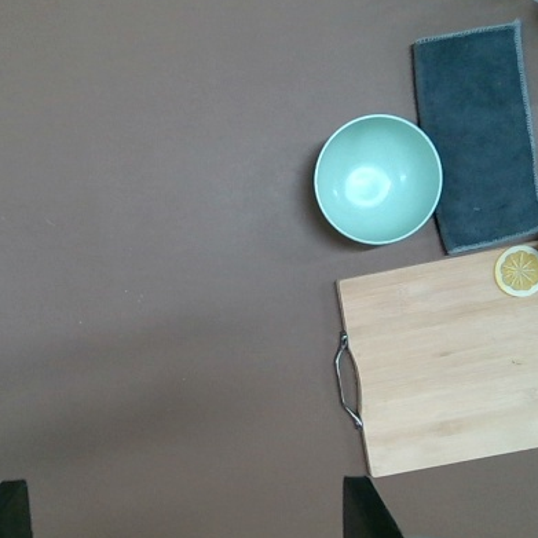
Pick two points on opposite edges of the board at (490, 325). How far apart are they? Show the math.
Physical size: about 23.5 cm
Endpoints: (477, 254), (514, 451)
Size in the image = sqrt((514 - 477)^2 + (451 - 254)^2) = 200 px
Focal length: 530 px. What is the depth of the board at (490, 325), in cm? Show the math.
Distance from the camera = focal length * physical size / size in the image = 530 * 23.5 / 200 = 62.3 cm
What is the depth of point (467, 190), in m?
0.60
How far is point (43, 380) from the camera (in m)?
0.62
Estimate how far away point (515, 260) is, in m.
0.59
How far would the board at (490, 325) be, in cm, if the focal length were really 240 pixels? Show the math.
Distance from the camera = focal length * physical size / size in the image = 240 * 23.5 / 200 = 28.2 cm
